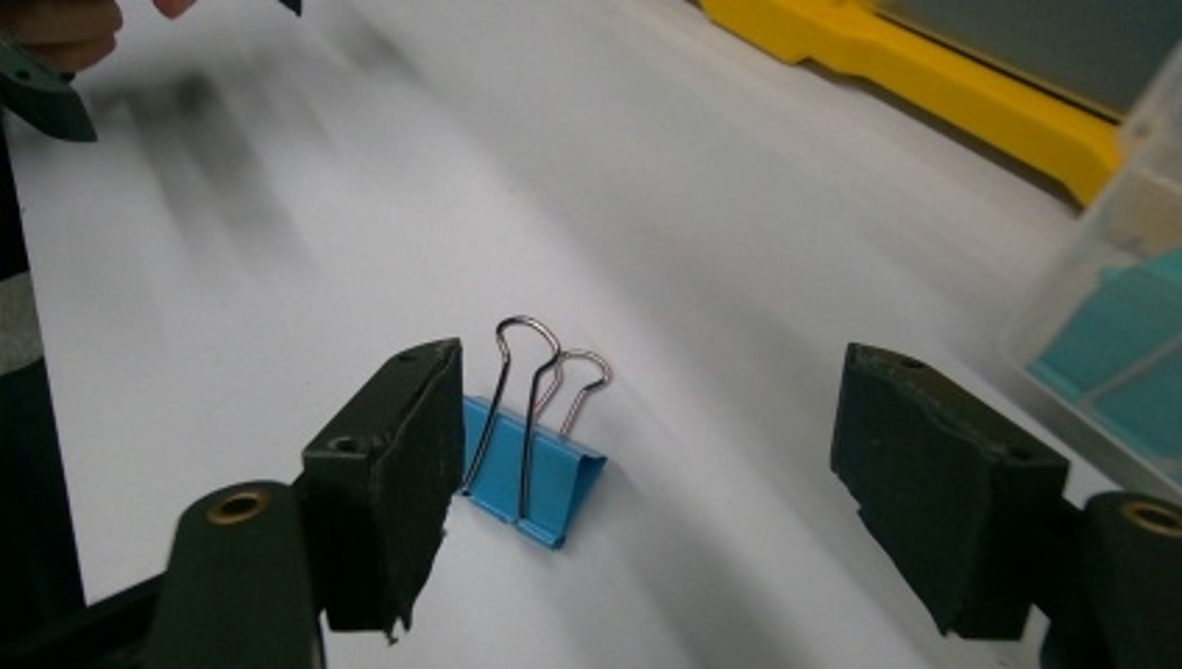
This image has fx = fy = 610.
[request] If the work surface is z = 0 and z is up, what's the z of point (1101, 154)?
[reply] 0.024 m.
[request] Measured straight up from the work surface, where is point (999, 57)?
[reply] 0.029 m.
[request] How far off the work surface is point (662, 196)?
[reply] 0.000 m.
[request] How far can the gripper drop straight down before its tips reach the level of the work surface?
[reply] 0.057 m.
